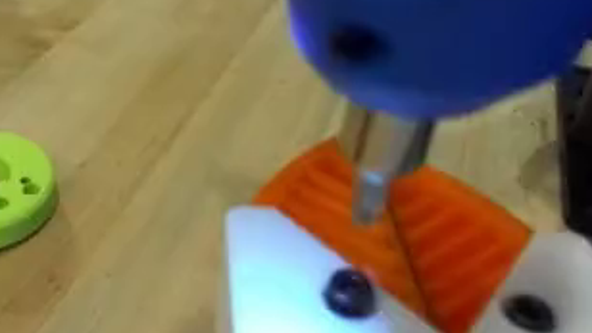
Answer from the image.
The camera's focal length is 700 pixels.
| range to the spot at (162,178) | 0.43m |
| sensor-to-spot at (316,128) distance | 0.50m |
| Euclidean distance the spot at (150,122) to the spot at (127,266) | 0.13m |
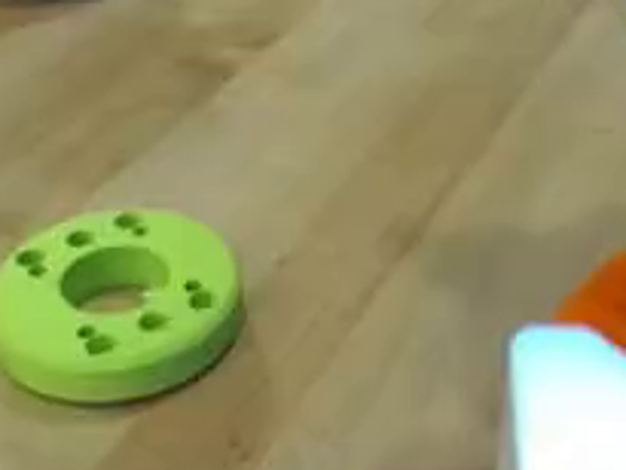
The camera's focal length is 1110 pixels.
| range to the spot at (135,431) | 0.38m |
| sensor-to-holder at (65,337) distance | 0.39m |
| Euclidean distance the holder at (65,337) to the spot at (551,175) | 0.22m |
